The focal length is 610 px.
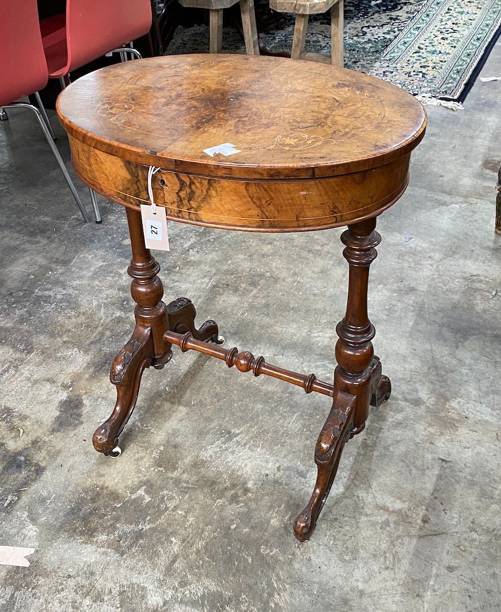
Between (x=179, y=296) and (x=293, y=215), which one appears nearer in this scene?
(x=293, y=215)

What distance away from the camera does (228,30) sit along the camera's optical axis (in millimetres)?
5066

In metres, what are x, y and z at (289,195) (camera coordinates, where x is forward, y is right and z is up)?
(0.98, 0.06, 0.18)

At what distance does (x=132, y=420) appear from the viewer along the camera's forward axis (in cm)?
163

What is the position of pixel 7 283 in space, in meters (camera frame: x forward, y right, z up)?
(2.18, -0.87, 0.08)

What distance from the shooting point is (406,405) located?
1.65 metres

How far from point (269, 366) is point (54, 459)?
59 cm

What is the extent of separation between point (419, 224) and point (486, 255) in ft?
1.06

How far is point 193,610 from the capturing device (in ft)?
3.90

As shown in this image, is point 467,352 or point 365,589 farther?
point 467,352

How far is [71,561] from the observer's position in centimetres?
128

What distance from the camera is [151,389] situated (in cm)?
173

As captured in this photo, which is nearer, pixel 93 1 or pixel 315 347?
pixel 315 347

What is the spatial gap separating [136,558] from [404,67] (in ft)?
12.1

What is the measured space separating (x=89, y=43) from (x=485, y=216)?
1.71 meters

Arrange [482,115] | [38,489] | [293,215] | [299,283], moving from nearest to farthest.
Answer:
[293,215]
[38,489]
[299,283]
[482,115]

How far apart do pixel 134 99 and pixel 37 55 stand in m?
1.14

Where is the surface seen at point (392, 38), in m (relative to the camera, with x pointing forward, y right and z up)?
(4.65, 1.08, 2.04)

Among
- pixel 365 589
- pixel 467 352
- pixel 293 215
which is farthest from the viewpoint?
pixel 467 352

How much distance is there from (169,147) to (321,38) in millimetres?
4246

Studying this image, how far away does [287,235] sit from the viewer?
2.44 m

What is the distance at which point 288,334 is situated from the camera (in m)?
1.91

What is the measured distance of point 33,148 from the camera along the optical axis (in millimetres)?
3141
